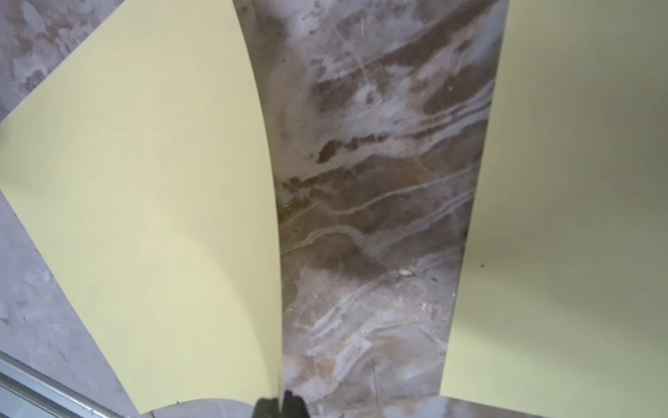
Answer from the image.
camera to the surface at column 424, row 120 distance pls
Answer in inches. 4.9 inches.
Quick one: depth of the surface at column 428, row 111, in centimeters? 12.2 centimeters.
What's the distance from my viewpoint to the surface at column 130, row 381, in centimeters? 17.0 centimeters.
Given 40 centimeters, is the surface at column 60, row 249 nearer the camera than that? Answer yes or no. Yes.
